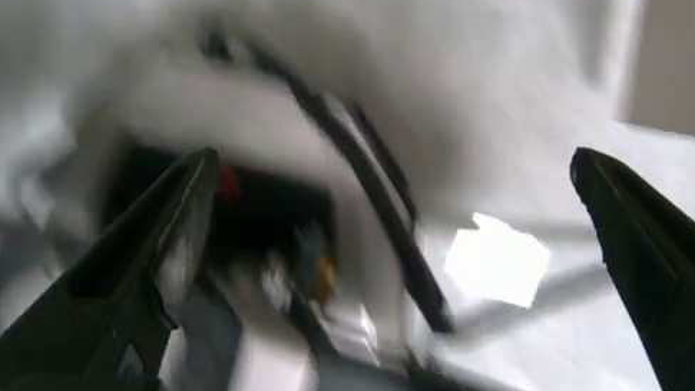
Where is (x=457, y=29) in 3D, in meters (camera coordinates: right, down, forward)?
(0.169, -0.254, 0.696)

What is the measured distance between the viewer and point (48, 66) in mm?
824

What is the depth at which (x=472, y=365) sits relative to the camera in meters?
0.809

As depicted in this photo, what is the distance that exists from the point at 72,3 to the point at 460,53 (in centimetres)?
67.4

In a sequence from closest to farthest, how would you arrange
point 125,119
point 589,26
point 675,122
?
point 675,122
point 589,26
point 125,119

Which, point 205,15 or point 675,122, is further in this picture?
point 205,15

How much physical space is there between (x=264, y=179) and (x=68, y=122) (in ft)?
1.268

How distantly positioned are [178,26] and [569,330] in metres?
0.816

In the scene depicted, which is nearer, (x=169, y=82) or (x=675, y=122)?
(x=675, y=122)

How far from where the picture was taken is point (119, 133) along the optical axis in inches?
33.06

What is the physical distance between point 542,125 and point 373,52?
28.3cm

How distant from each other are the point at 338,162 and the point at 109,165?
0.427m

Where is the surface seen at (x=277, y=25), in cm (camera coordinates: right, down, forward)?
(-11.3, -27.8, 75.0)

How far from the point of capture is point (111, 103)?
83.4 centimetres

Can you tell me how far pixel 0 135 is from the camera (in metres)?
0.787

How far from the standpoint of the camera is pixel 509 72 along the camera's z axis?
0.691 meters

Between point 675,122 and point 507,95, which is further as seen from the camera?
point 507,95

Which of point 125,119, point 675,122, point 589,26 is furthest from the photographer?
point 125,119

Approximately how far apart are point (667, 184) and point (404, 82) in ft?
1.371

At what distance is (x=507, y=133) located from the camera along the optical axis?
2.317 feet

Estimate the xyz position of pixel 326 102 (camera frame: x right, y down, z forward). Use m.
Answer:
(-0.034, -0.151, 0.752)

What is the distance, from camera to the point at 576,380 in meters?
0.768

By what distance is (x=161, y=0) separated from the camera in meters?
0.782
